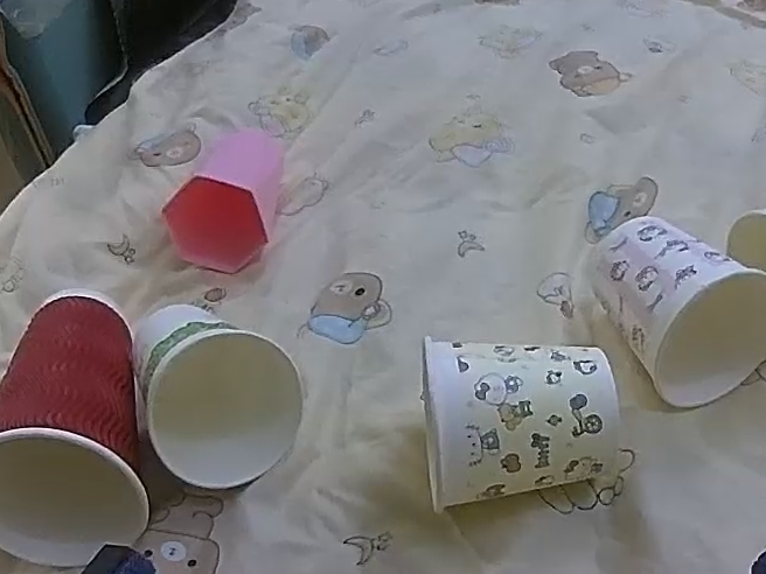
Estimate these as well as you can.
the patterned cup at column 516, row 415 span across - 0.071m.
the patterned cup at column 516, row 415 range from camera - 0.257m.
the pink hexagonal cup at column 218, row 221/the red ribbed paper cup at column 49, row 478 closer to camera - The red ribbed paper cup.
